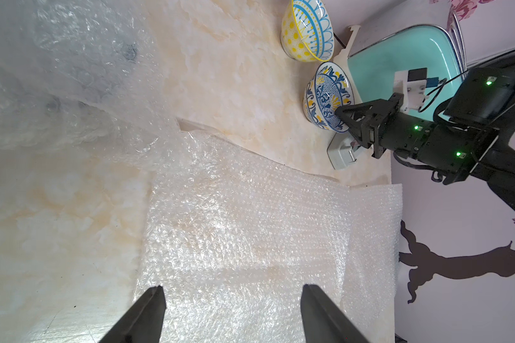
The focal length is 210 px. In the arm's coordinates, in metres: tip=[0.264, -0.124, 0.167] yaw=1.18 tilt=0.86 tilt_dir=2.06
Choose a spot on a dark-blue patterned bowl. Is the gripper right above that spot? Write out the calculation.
Dark-blue patterned bowl: pixel (327, 95)
Going straight down, the gripper lands at: (140, 254)
Gap right in the image ~ 0.317 m
Gap up in the image ~ 0.250 m
Image right, in the arm's axes = (cos(yaw), sin(yaw)) = (cos(1.18), sin(1.18)) = (0.381, 0.925)
Image up, in the arm's axes = (-sin(yaw), cos(yaw)) = (-0.925, 0.381)
Move = gap right * image right + gap up * image up = 0.317 * (0.381, 0.925) + 0.250 * (-0.925, 0.381) = (-0.110, 0.388) m
New position = tip + move = (0.264, -0.124) + (-0.110, 0.388) = (0.154, 0.264) m
Distance to move = sqrt((-0.110)**2 + 0.388**2) = 0.403 m
Lined up (within 0.02 m)? 0.403 >= 0.02, so no
